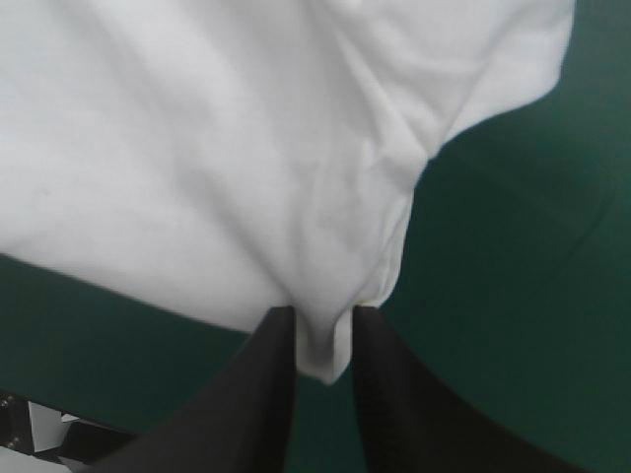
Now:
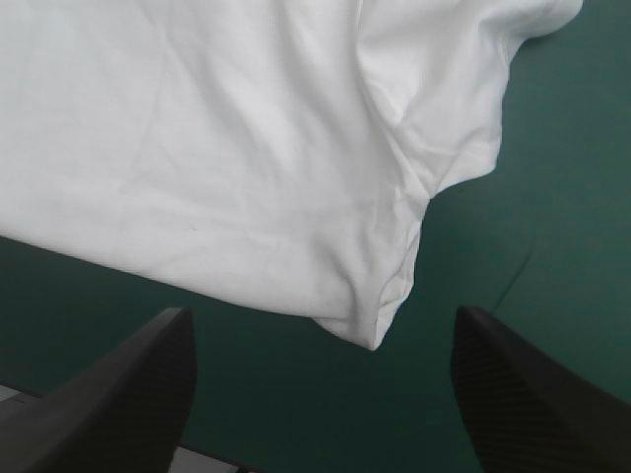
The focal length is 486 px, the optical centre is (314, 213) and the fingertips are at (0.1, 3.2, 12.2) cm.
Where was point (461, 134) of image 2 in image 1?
[493, 24]
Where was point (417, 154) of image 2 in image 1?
[402, 75]
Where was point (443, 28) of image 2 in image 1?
out of view
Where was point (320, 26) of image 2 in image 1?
out of view
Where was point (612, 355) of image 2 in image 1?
out of view
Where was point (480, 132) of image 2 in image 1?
[530, 13]
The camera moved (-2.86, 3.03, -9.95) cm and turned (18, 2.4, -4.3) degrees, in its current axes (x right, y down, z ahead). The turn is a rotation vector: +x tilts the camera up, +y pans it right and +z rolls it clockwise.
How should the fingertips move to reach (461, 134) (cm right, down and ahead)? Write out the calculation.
In image 1: (493, 24)
Lens distortion: small
Corrected for the turn = (493, 24) rotated by (-18, -2.4, 4.3) degrees = (467, 199)
Parallax in y = 199 - 134 = 65 px
Pixels from centre = 199 - 213 = -14 px
Depth = (focal length * move down - pixels from centre * move ahead) / parallax = (486 * 3.03 - (-14) * (-9.95)) / 65 = (1472.58 - 139.3) / 65 = 1333.28 / 65 = 20.5 cm
Right of the camera = (x - centre x) * depth / focal length = (461 - 314) * 20.5 / 486 = 6.2 cm
Down from the camera = (y - centre y) * depth / focal length = (134 - 213) * 20.5 / 486 = -3.3 cm
Offset = (right, down, depth) - fingertips = (6.2, -3.3, 20.5) - (0.1, 3.2, 12.2) = (6.1, -6.5, 8.3) cm
Would closing now pinch that exact spot? no
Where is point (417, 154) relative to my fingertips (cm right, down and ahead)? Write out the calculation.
In image 1: (402, 75)
Lens distortion: small
Corrected for the turn = (402, 75) rotated by (-18, -2.4, 4.3) degrees = (382, 237)
Parallax in y = 237 - 154 = 83 px
Pixels from centre = 237 - 213 = 24 px
Depth = (focal length * move down - pixels from centre * move ahead) / parallax = (486 * 3.03 - 24 * (-9.95)) / 83 = (1472.58 - (-238.8)) / 83 = 1711.38 / 83 = 20.6 cm
Right of the camera = (x - centre x) * depth / focal length = (417 - 314) * 20.6 / 486 = 4.4 cm
Down from the camera = (y - centre y) * depth / focal length = (154 - 213) * 20.6 / 486 = -2.5 cm
Offset = (right, down, depth) - fingertips = (4.4, -2.5, 20.6) - (0.1, 3.2, 12.2) = (4.3, -5.7, 8.4) cm
Would closing now pinch that exact spot? no
